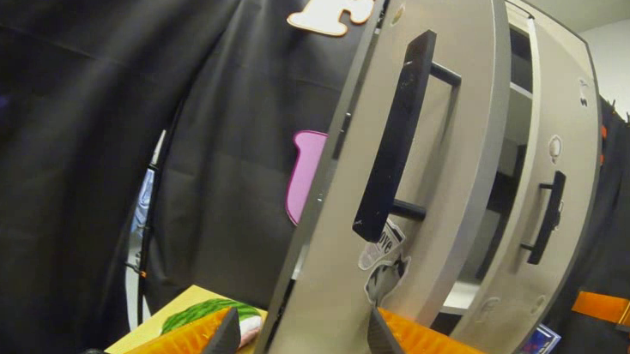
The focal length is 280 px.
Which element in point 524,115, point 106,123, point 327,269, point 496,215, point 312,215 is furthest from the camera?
point 496,215

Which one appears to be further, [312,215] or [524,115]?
[524,115]

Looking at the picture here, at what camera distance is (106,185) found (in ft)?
1.454

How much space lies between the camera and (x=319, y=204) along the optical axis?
0.319 meters

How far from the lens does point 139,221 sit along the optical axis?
605mm

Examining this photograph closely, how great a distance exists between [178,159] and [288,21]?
1.701ft

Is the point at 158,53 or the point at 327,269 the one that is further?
the point at 158,53

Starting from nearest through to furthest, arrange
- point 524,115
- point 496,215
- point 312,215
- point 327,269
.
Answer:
1. point 327,269
2. point 312,215
3. point 524,115
4. point 496,215

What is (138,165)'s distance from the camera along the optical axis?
0.517 metres

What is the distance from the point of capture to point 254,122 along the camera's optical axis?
26.29 inches

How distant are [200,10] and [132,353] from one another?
0.733m

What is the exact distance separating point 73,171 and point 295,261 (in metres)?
0.434

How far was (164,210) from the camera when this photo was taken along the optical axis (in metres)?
0.608

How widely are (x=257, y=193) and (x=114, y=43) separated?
514 mm

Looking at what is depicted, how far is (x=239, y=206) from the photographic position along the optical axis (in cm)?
66.4

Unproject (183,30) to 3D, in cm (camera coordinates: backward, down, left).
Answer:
(-49.2, -38.9, 29.7)

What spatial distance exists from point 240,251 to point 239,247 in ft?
0.044

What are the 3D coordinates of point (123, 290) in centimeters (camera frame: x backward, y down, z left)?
(-59.6, 36.9, 56.6)

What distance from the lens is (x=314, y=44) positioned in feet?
2.175

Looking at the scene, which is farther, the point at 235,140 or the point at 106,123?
the point at 235,140

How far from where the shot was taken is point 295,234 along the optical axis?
1.058 ft

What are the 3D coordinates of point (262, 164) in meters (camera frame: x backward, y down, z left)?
(-0.665, -0.037, 0.130)

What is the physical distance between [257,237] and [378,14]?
606 millimetres
